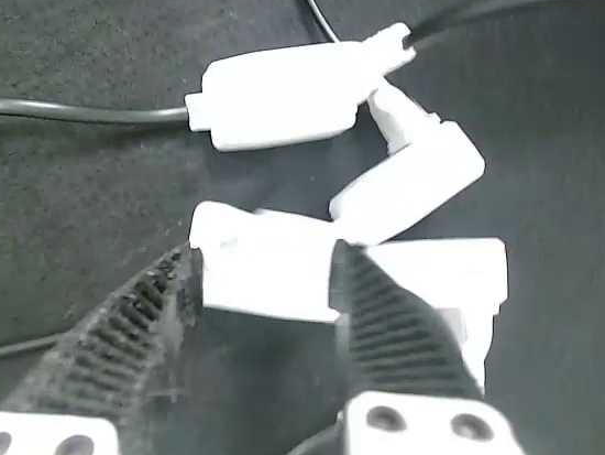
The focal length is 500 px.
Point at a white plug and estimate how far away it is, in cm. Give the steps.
Location: (268, 98)
Edges: (294, 47), (312, 139)
Span in pixels = √((312 − 294)² + (139 − 47)²) = 94 px
Real span ≈ 3.2 cm
Distance = focal length × real span ÷ span in pixels = 500 × 3.2 ÷ 94 = 17.0 cm
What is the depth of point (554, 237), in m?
0.213
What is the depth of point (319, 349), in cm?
18.7
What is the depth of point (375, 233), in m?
0.172
